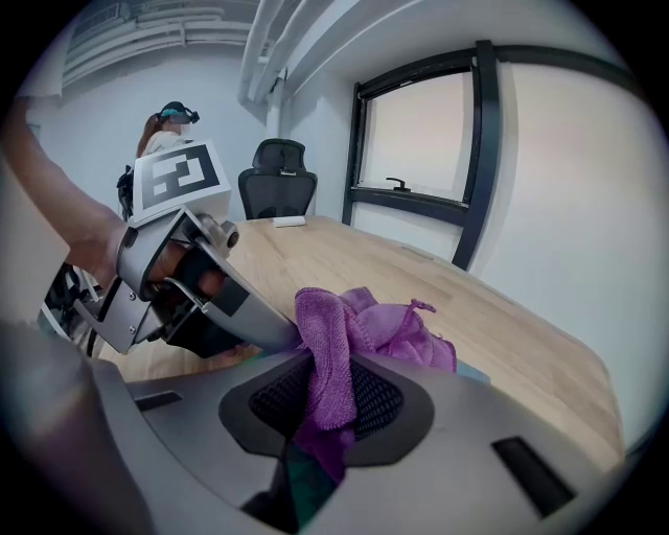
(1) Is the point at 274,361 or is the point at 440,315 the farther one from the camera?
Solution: the point at 440,315
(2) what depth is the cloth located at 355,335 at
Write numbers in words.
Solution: one hundred two millimetres
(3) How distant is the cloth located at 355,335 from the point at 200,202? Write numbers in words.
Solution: one hundred thirty-three millimetres
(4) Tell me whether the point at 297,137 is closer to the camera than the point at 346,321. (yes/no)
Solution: no
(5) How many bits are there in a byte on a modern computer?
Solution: Eight bits
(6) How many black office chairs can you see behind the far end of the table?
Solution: There is one black office chair behind the far end of the table.
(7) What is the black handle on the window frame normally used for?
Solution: It is normally used for opening and closing the window.
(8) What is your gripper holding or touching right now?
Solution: My gripper is holding a purple cloth.
